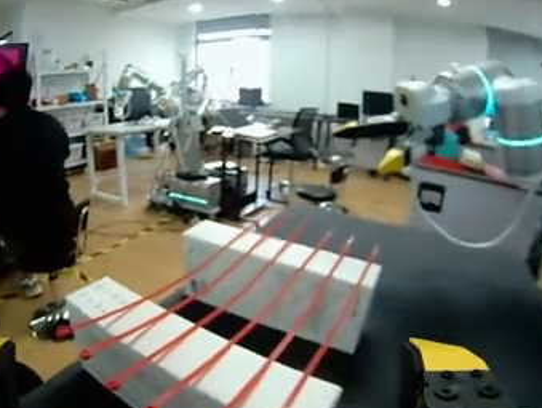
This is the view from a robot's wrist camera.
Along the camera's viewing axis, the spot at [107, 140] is 4.50 metres out.
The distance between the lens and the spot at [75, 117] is 4.06 metres.
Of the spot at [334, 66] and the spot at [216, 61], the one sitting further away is the spot at [216, 61].
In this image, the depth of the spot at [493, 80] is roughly 0.50 metres.
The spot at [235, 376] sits 0.24 metres from the camera.
